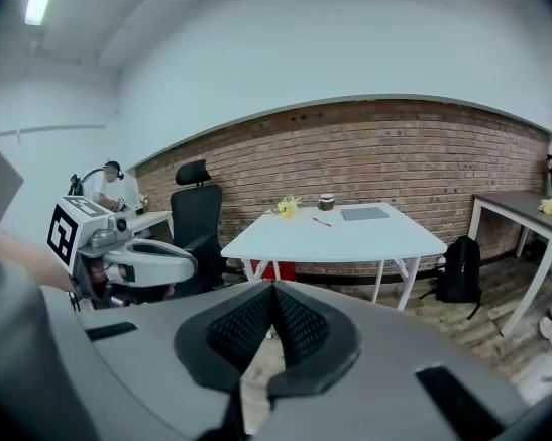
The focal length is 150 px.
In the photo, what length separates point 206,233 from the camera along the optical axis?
1.063 metres

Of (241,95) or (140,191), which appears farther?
(140,191)

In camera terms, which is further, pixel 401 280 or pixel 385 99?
pixel 401 280

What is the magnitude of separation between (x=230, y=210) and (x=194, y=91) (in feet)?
3.662

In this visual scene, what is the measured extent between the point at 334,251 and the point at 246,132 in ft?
3.557

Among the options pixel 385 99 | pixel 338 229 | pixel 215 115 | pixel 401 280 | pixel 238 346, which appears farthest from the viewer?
pixel 401 280

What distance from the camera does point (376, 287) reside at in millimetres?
961

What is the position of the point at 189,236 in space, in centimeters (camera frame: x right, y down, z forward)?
(-67.1, 13.4, 109.3)

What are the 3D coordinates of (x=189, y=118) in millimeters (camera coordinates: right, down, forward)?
(-752, -862, 1036)

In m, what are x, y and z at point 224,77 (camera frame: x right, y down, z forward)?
(-0.396, -1.079, 0.838)

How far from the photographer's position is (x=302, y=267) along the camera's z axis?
1.353 m

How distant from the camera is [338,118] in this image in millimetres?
862

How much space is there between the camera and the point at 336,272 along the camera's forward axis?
127.2cm

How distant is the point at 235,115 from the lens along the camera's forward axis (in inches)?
36.49

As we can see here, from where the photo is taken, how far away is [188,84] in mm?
925

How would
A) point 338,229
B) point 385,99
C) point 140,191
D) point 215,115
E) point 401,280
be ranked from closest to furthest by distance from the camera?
point 338,229, point 385,99, point 215,115, point 401,280, point 140,191

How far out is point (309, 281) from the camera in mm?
1377

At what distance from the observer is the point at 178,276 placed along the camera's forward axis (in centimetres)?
14.8

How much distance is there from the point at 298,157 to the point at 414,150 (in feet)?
2.763

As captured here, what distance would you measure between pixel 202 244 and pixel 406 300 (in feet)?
3.400

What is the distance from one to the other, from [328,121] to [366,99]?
0.972 feet

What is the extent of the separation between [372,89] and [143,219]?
2.403 meters
